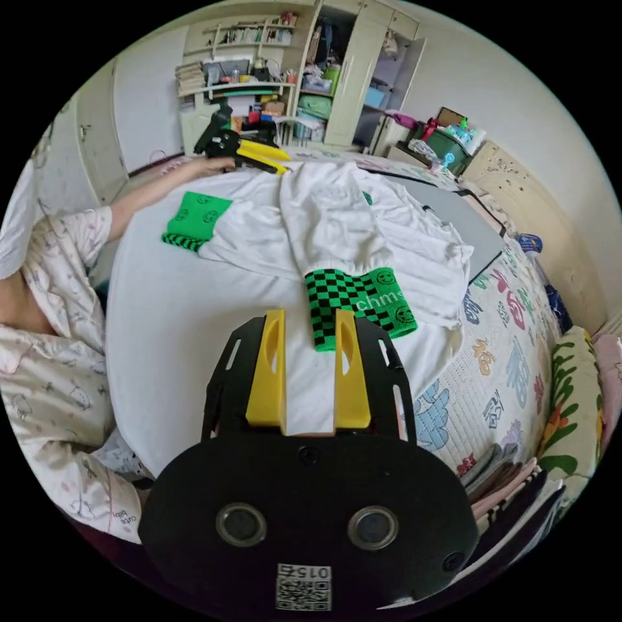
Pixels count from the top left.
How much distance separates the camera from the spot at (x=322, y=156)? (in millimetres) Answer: 705 millimetres
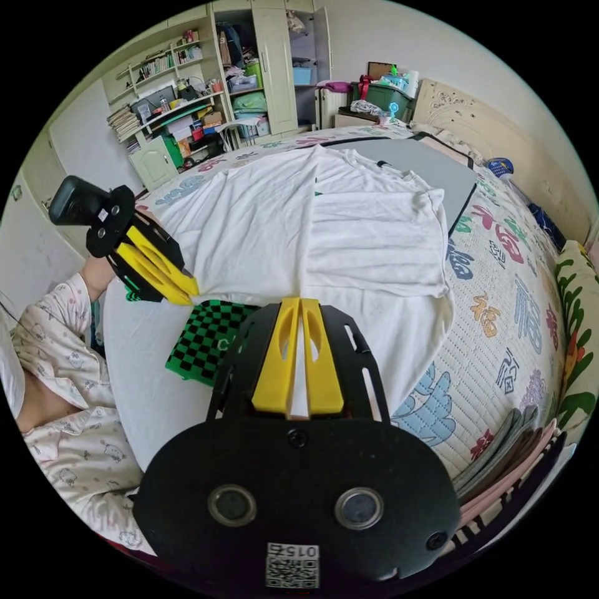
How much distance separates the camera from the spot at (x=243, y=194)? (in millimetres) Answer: 378 millimetres
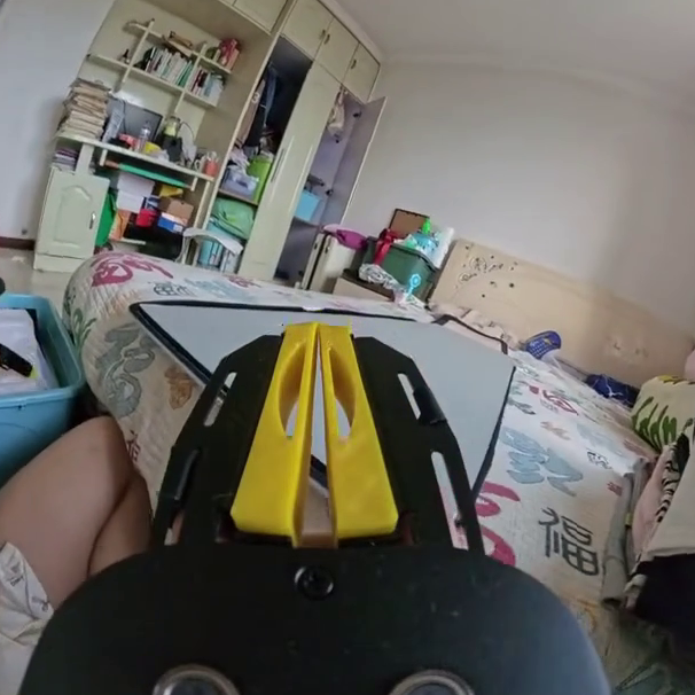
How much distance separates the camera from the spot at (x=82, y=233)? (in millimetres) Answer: 1997 millimetres
